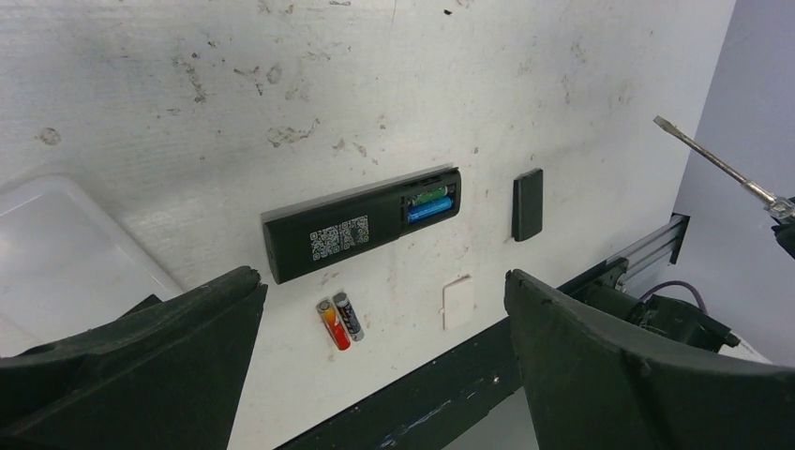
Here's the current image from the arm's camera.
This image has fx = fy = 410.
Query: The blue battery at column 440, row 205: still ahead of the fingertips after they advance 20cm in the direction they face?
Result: no
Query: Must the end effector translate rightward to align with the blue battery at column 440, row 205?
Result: yes
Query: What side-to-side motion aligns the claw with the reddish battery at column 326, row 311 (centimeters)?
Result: 4.2cm to the left
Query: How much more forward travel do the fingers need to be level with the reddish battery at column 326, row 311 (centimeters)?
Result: 4.8cm
